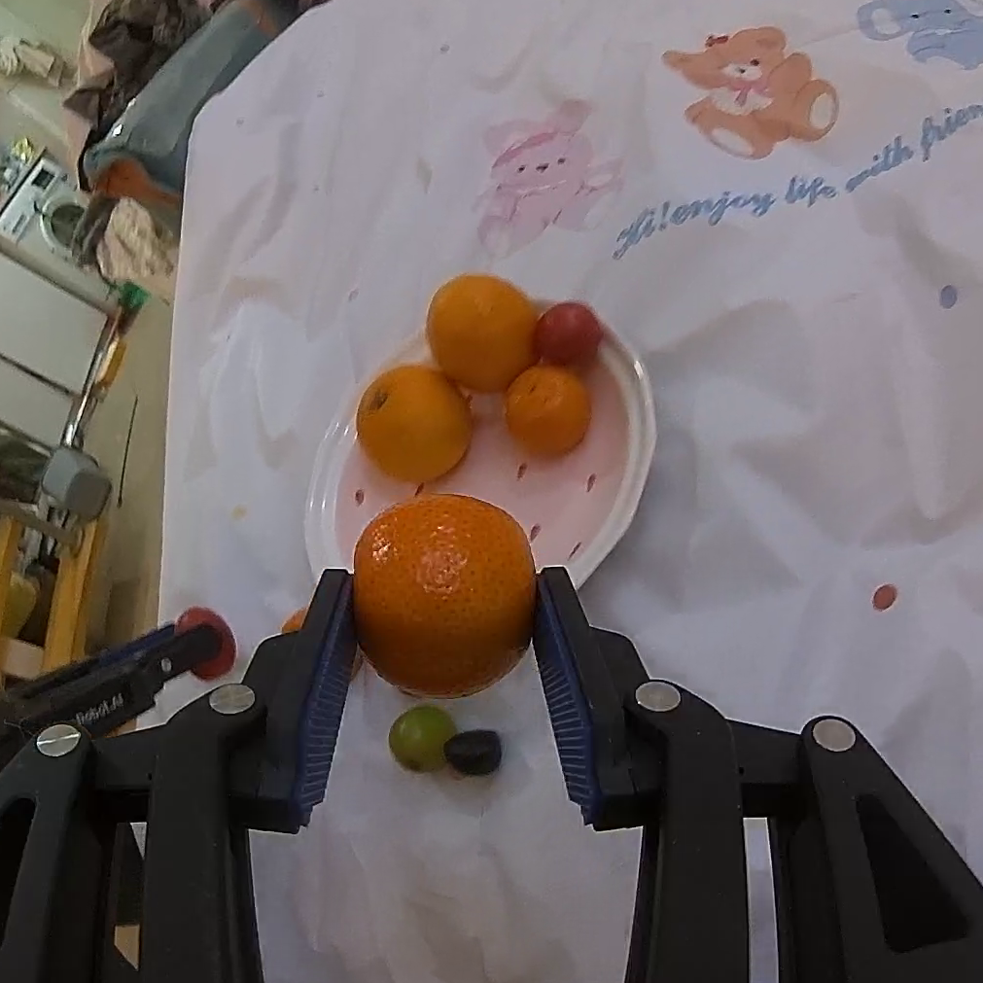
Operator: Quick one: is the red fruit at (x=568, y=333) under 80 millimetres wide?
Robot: yes
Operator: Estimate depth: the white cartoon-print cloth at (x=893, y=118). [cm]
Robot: ~23 centimetres
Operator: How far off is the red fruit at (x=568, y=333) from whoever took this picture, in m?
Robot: ~0.28 metres
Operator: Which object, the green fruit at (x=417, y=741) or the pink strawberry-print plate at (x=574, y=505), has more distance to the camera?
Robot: the pink strawberry-print plate
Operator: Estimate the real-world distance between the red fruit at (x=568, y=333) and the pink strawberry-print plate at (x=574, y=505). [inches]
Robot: ~3 inches
